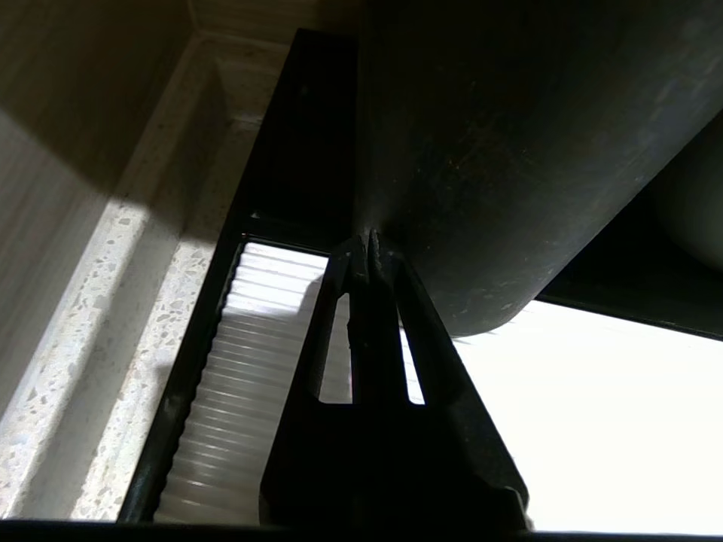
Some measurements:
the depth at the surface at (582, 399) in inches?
About 6.1 in from the camera.
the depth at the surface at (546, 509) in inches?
About 5.5 in from the camera.
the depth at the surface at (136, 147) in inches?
About 8.3 in from the camera.
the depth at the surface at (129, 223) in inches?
About 7.8 in from the camera.
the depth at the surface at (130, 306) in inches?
About 7.8 in from the camera.
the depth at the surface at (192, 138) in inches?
About 9.0 in from the camera.
